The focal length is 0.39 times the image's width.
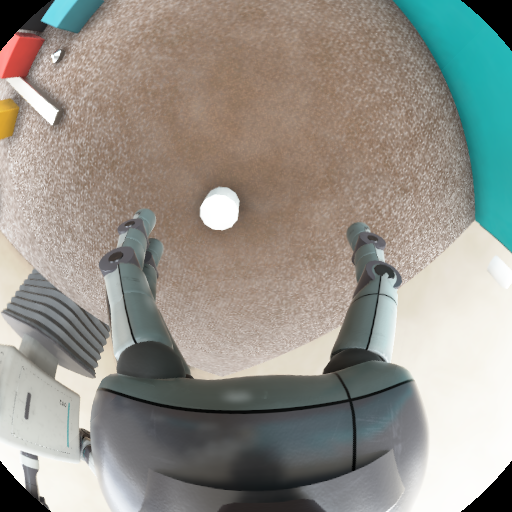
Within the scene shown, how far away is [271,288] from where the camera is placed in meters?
0.271

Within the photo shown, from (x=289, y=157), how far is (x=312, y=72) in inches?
3.57

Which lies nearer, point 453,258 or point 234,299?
point 234,299

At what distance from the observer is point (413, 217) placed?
0.208 m

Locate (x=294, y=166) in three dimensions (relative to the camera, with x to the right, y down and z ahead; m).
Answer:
(0.037, -0.087, 0.175)

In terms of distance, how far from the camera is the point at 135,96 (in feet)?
0.394

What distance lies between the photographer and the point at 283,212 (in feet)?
0.672

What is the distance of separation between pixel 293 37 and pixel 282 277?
0.278 meters

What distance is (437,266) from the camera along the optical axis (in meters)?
0.833

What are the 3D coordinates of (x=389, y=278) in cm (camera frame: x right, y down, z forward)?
(5.9, 1.0, 7.3)

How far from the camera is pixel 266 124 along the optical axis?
5.94 inches

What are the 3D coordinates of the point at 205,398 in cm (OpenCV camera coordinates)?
(-0.9, 2.6, 2.9)

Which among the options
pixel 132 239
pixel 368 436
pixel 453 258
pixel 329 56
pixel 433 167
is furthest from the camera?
pixel 453 258

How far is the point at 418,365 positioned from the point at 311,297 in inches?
37.41

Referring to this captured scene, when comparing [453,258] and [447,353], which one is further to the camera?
[453,258]

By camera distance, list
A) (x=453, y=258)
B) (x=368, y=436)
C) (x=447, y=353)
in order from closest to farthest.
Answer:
(x=368, y=436)
(x=447, y=353)
(x=453, y=258)

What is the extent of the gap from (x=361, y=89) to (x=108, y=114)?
254mm

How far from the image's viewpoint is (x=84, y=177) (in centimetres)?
16.0

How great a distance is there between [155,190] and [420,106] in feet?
1.035

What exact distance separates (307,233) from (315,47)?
203 mm

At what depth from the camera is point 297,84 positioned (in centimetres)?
12.7

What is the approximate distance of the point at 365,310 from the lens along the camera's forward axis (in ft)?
0.203
